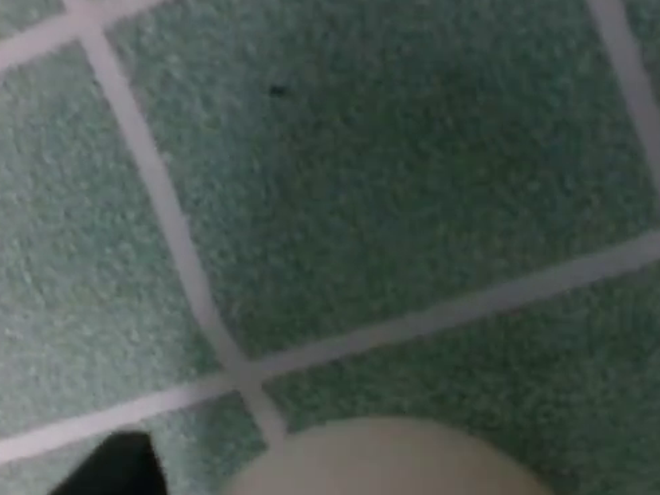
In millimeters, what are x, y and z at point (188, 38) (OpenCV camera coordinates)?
(-14, -21, 122)

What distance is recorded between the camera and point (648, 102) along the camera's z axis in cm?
11.2

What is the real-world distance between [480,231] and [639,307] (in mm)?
17

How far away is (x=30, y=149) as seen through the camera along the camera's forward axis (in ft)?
0.426

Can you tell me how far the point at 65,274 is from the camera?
0.133 meters

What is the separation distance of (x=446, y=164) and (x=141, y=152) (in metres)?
0.032

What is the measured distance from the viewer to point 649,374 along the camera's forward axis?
0.119 m

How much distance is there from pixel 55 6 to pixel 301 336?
0.138 feet

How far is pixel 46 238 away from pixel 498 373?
50mm

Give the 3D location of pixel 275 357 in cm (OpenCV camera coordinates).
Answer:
(-0.6, 1.2, 12.9)

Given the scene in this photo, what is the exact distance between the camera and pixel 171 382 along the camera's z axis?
5.23 inches

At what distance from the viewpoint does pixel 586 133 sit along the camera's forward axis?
0.114 meters

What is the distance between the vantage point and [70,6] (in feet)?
0.408

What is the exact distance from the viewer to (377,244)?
0.123 m

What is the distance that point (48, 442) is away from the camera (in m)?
0.139

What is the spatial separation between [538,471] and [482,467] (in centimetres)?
2.3

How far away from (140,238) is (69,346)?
1.6 centimetres

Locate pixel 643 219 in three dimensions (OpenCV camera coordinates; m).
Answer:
(0.030, -0.003, 0.115)
